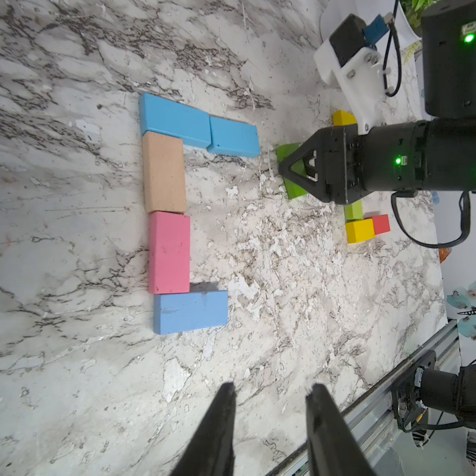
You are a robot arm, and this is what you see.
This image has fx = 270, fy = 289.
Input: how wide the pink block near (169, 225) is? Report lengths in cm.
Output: The breadth of the pink block near (169, 225) is about 3.0 cm.
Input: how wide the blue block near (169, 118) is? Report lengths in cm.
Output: The breadth of the blue block near (169, 118) is about 2.9 cm.
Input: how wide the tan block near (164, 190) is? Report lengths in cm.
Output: The breadth of the tan block near (164, 190) is about 3.2 cm.
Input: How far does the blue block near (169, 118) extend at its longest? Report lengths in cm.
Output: The true length of the blue block near (169, 118), not its pixel size, is 6.0 cm.
